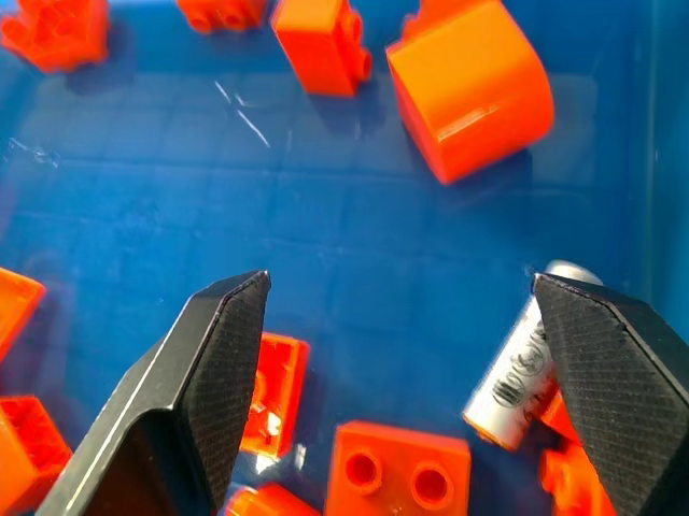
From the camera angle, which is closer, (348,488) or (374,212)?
(348,488)

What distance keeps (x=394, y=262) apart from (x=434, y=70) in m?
0.058

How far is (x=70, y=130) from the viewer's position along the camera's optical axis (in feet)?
0.647

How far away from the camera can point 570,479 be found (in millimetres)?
96

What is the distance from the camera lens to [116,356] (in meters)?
0.157

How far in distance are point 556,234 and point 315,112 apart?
9.6 cm

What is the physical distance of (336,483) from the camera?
0.101 meters

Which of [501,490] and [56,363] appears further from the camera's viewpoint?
[56,363]

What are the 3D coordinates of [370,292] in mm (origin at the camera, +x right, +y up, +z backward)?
(10, -12, -138)

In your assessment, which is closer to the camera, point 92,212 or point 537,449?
point 537,449

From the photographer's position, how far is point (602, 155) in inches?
5.07

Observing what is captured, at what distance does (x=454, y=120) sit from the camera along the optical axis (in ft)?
0.376

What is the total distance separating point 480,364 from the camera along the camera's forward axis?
0.124 meters

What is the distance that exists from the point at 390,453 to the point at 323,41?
0.409 ft

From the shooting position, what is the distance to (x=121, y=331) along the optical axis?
0.523ft

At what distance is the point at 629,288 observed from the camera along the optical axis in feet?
0.387

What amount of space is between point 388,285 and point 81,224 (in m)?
0.134

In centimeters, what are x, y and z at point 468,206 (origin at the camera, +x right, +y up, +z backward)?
(4.2, 1.6, -13.7)

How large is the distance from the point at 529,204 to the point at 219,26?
6.01 inches

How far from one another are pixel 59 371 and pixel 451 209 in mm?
156

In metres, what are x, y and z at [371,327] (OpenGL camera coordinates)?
(0.010, -0.022, -0.135)
